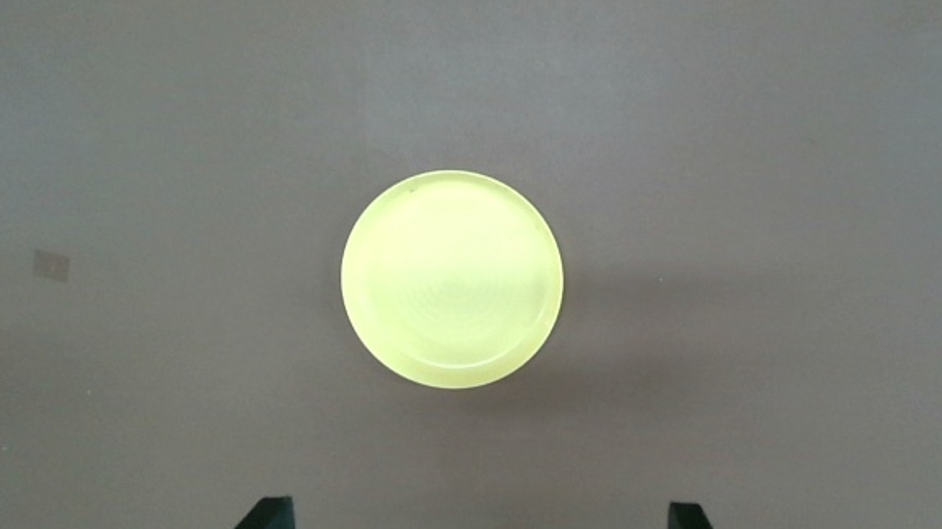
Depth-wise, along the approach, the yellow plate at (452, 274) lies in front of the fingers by 38.8 cm.
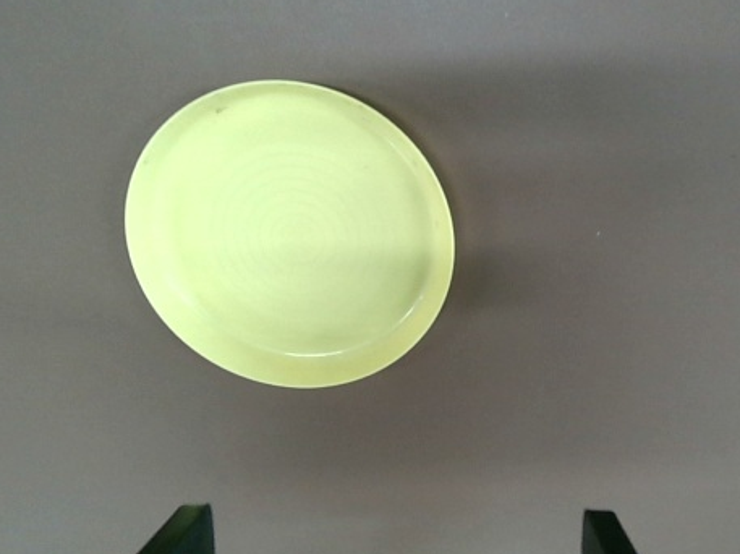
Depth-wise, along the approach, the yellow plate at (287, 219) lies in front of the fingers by 21.3 cm.
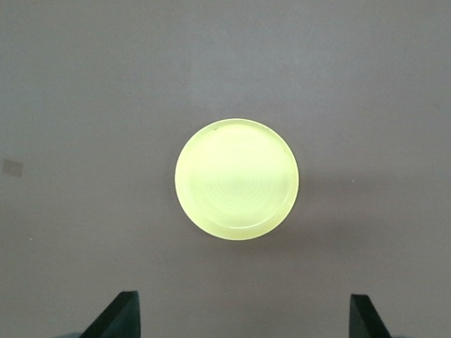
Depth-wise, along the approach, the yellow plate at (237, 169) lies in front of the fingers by 39.1 cm.
